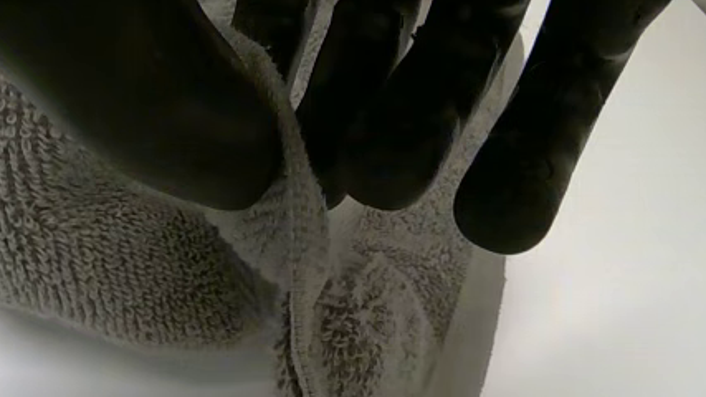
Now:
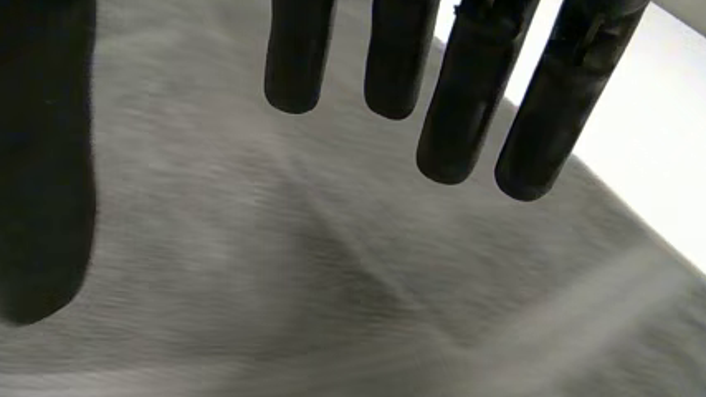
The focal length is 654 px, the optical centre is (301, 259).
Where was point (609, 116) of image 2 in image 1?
hidden
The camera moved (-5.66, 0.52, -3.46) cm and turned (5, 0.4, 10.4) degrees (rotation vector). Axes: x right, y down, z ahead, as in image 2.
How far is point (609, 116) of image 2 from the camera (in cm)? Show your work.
Match in image 1: hidden, so can't triangulate
Depth by eye ≈ 45.4 cm
